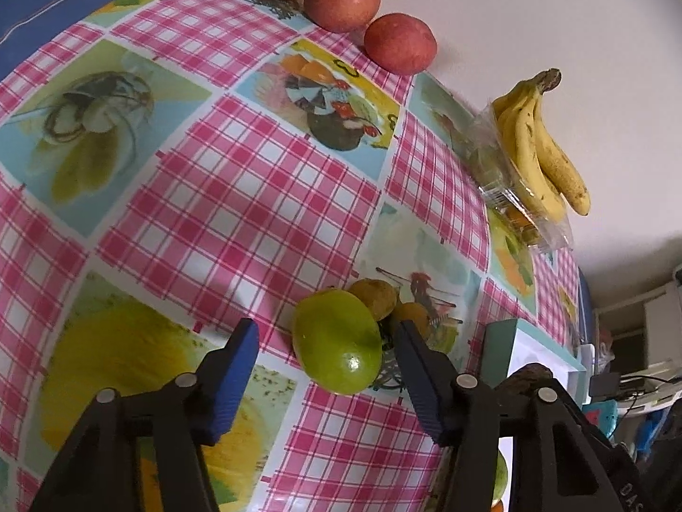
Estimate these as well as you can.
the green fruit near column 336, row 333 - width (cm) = 3.8
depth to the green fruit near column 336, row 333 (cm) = 11.5
